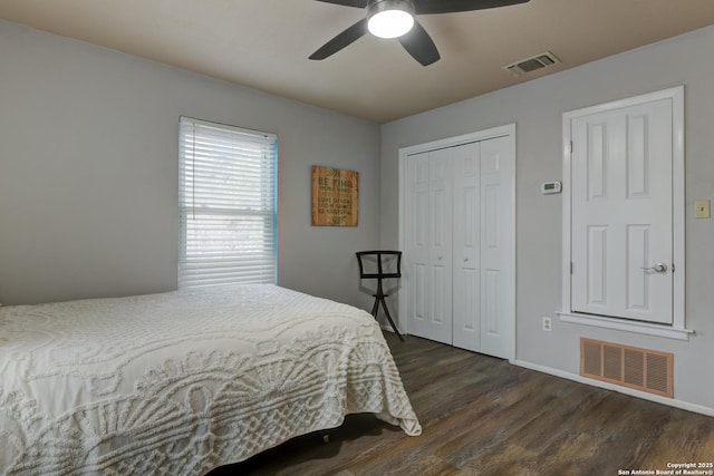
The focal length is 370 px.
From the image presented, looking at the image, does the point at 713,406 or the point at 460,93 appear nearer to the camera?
the point at 713,406

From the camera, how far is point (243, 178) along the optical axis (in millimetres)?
3303

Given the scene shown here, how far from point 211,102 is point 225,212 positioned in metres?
0.94

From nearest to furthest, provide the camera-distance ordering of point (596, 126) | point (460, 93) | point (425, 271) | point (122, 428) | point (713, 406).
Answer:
point (122, 428), point (713, 406), point (596, 126), point (460, 93), point (425, 271)

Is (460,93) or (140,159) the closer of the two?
(140,159)

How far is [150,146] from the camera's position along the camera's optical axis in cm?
281

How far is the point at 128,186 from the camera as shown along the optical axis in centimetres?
272

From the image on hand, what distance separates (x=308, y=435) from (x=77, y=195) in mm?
2214

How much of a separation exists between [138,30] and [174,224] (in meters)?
1.36

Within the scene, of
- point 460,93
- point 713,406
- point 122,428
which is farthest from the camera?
point 460,93

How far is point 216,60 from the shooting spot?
2.78m

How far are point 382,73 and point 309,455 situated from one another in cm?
276

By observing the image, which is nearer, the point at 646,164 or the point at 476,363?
the point at 646,164

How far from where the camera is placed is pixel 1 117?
2.27 meters

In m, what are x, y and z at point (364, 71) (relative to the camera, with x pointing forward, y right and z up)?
(2.98, 0.06, 1.35)

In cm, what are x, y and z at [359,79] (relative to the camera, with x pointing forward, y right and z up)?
(313, 2, 135)

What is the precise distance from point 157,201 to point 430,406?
2519 millimetres

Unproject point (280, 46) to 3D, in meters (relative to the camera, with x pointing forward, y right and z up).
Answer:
(2.55, -0.53, 1.34)

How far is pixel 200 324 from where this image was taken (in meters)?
1.82

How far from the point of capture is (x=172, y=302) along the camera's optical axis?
2373 millimetres

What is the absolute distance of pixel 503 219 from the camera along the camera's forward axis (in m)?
3.36

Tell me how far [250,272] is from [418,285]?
1856 millimetres

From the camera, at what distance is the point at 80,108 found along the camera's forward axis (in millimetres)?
2529
